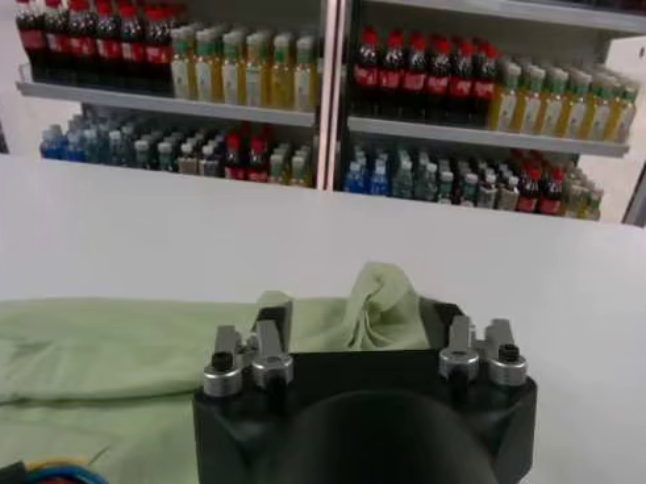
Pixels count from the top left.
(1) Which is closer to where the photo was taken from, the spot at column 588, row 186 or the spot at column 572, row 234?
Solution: the spot at column 572, row 234
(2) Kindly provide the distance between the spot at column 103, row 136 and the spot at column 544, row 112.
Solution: 1.39 metres
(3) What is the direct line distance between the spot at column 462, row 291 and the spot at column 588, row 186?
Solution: 1.27 metres
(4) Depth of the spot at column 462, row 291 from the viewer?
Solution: 0.39 metres
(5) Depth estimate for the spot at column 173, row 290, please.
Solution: 0.36 metres
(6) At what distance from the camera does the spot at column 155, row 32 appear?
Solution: 1.30 metres
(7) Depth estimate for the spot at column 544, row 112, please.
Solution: 1.27 metres
